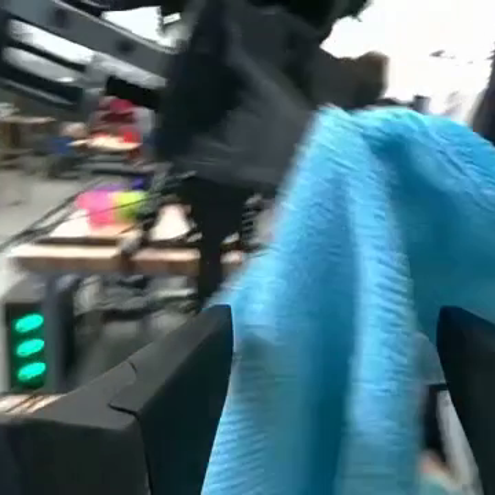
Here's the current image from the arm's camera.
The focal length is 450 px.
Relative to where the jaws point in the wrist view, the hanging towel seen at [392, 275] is 1.6 cm up.
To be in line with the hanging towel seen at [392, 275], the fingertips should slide 1.1 cm to the right.
